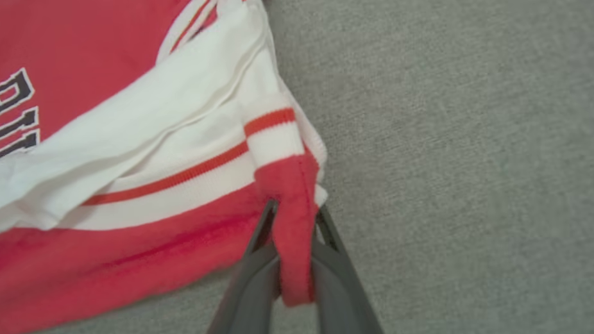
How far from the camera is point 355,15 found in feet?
0.53

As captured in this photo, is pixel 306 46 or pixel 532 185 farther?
pixel 306 46

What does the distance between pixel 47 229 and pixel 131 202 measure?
1.58 inches

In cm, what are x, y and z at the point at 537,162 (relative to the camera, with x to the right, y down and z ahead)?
(9.7, -0.2, 13.0)

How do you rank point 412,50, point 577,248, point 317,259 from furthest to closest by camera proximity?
point 412,50 > point 577,248 > point 317,259

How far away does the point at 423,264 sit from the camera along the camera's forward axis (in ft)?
0.41

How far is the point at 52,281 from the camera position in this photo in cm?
12.9

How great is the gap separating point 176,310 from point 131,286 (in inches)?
0.88

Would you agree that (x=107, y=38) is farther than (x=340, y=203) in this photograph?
Yes

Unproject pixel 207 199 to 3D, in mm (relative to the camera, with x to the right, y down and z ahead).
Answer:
(-38, 14, 131)

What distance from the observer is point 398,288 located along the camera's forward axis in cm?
12.3

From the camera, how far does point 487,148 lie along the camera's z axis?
0.439ft

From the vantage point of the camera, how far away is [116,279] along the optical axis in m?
0.13

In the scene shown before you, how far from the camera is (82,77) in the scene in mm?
162

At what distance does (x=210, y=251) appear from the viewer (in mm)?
129

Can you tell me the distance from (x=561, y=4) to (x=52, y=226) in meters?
0.26

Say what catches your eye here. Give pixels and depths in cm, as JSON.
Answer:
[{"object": "white striped sleeve", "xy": [128, 141], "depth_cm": 13.4}]
